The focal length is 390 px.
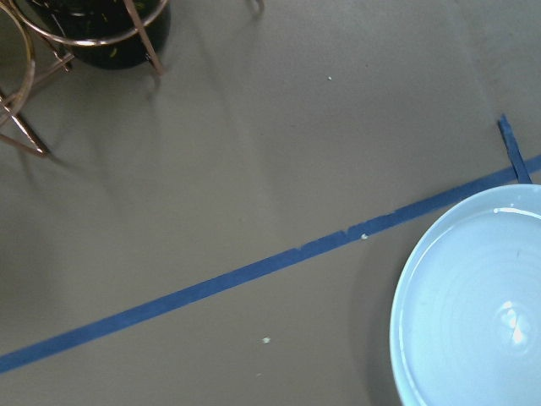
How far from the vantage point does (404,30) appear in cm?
27.5

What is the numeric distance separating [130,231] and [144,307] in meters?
0.048

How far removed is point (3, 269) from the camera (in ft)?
0.770

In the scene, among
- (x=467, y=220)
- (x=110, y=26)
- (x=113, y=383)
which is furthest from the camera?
(x=467, y=220)

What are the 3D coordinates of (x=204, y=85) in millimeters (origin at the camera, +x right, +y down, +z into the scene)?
(-43, -79, 257)

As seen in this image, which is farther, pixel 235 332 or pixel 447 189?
pixel 447 189

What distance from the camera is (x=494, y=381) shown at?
0.825 feet

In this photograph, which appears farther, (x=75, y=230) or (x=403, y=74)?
(x=403, y=74)

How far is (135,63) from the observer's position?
25.0 cm

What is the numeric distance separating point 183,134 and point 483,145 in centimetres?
20.4

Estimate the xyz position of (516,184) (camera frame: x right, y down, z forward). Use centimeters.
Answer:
(16.0, -1.3, 25.5)

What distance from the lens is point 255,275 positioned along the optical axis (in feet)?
0.816

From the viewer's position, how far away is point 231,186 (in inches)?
9.95

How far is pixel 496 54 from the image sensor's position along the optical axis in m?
0.281

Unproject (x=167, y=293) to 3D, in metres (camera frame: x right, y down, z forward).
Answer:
(-0.064, 0.054, 0.243)

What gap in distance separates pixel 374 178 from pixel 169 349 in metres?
0.170

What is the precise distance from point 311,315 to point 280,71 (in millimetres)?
162

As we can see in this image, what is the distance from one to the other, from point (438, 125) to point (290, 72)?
0.108 m

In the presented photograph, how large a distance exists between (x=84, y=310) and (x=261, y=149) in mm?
148

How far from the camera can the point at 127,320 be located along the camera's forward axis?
0.239 metres

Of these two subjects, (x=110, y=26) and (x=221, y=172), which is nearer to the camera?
(x=110, y=26)

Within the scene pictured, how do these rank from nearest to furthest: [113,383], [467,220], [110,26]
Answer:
[110,26] → [113,383] → [467,220]

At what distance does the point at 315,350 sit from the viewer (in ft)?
0.813
